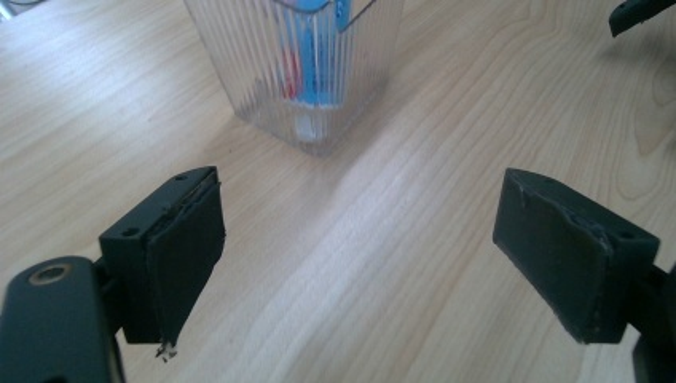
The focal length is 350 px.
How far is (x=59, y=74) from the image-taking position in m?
0.279

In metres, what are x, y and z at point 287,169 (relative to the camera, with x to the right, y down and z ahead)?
(-0.033, -0.014, 0.229)

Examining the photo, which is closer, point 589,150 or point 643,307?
point 643,307

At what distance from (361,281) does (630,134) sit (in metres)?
0.220

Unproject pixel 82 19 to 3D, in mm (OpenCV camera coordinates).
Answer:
(-237, -159, 317)

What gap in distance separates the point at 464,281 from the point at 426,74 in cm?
16.7

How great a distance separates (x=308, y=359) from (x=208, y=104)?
0.193 m

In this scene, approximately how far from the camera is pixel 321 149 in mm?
234

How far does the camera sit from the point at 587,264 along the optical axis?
6.8 cm

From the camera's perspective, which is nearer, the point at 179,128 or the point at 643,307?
the point at 643,307

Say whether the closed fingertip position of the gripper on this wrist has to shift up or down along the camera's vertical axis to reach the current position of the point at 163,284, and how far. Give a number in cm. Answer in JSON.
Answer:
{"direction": "down", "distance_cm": 1.7}

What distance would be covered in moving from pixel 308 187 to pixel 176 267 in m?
0.150

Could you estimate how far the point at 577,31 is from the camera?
0.303 metres

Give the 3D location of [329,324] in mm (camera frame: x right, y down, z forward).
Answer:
(-5, 69, 179)

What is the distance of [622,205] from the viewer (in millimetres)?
213

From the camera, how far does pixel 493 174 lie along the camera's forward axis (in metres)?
0.226

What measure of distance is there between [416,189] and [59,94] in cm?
28.1

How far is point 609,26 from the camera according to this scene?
1.005 feet

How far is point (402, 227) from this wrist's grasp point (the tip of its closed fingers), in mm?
102

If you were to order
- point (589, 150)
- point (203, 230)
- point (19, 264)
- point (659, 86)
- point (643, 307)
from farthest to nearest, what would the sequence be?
point (659, 86), point (589, 150), point (19, 264), point (203, 230), point (643, 307)

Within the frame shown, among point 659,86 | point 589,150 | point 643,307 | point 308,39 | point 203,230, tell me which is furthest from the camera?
point 659,86

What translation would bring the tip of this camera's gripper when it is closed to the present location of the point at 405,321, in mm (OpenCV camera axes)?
(25, 65, 68)

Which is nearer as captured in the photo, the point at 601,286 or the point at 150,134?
the point at 601,286

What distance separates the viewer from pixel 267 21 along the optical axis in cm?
16.6

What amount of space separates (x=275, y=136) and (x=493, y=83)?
17.4 cm

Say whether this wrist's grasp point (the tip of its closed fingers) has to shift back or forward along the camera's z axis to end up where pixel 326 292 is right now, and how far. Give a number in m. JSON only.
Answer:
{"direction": "forward", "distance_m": 0.076}

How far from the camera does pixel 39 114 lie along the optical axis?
0.843 ft
